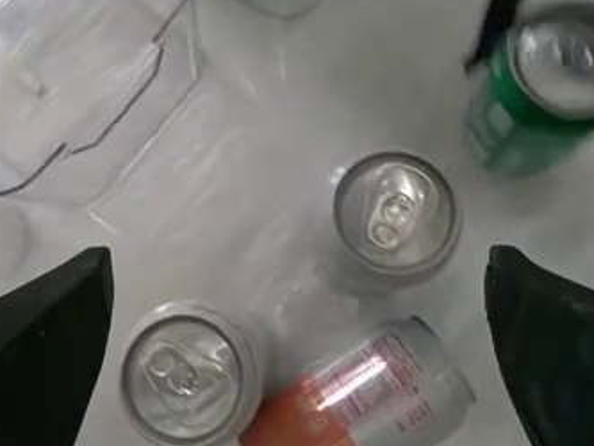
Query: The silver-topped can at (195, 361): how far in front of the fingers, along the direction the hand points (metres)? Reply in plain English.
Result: Ignoring sideways offset, the silver-topped can at (195, 361) is ahead of the fingertips along the gripper's axis by 0.110 meters.
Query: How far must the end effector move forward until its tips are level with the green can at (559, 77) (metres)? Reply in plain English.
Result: Projected onto the approach axis, the distance from the fingertips to the green can at (559, 77) comes to 0.162 meters.
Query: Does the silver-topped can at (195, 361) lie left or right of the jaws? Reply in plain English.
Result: The silver-topped can at (195, 361) is positioned to the gripper's left.
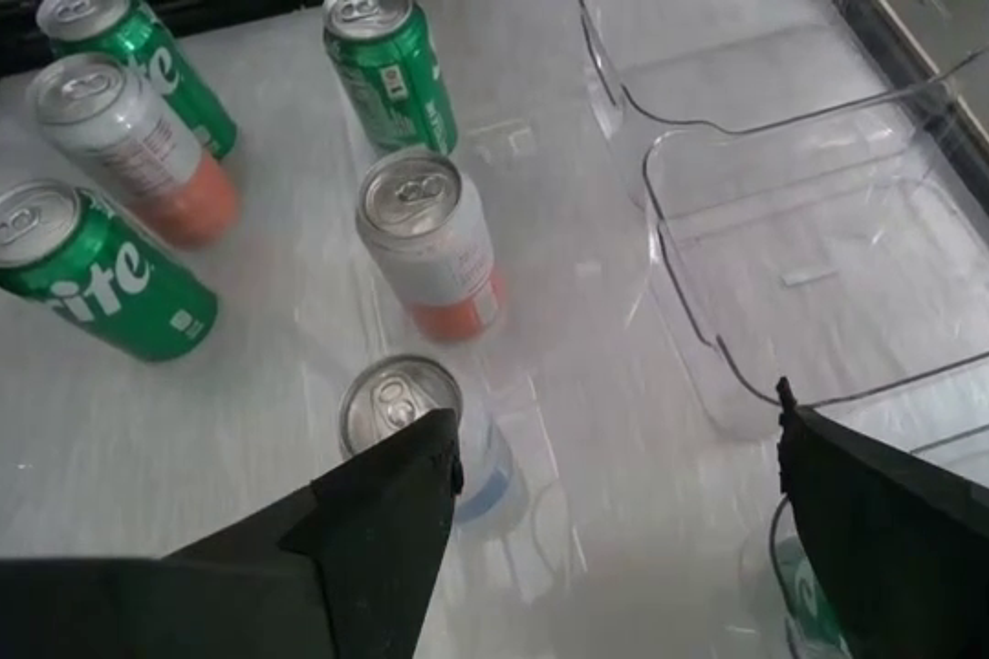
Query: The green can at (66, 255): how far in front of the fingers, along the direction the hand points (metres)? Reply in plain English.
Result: Ignoring sideways offset, the green can at (66, 255) is ahead of the fingertips along the gripper's axis by 0.197 meters.
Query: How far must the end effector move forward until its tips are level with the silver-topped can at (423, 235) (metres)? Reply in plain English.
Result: Projected onto the approach axis, the distance from the fingertips to the silver-topped can at (423, 235) comes to 0.194 meters.
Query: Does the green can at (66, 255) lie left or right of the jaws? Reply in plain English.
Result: The green can at (66, 255) is positioned to the gripper's left.
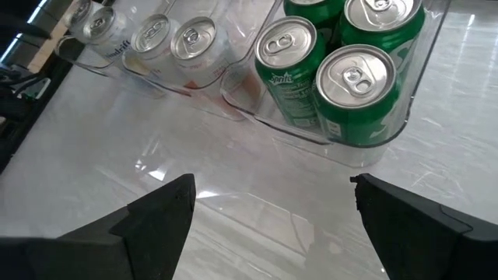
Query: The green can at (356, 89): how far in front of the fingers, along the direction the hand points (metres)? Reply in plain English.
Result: Ignoring sideways offset, the green can at (356, 89) is ahead of the fingertips along the gripper's axis by 0.089 meters.
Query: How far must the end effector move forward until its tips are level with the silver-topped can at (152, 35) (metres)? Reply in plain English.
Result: Projected onto the approach axis, the distance from the fingertips to the silver-topped can at (152, 35) comes to 0.219 meters.
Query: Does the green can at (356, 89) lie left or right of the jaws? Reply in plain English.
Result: The green can at (356, 89) is positioned to the gripper's right.
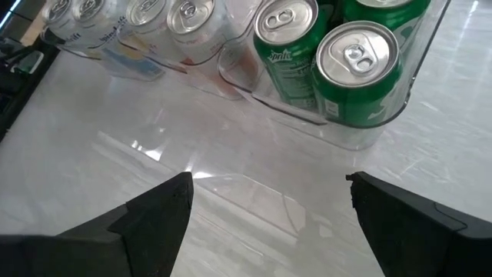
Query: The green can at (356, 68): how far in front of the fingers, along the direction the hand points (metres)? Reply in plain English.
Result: Ignoring sideways offset, the green can at (356, 68) is ahead of the fingertips along the gripper's axis by 0.086 meters.
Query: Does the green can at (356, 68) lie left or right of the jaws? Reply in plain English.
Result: The green can at (356, 68) is positioned to the gripper's right.
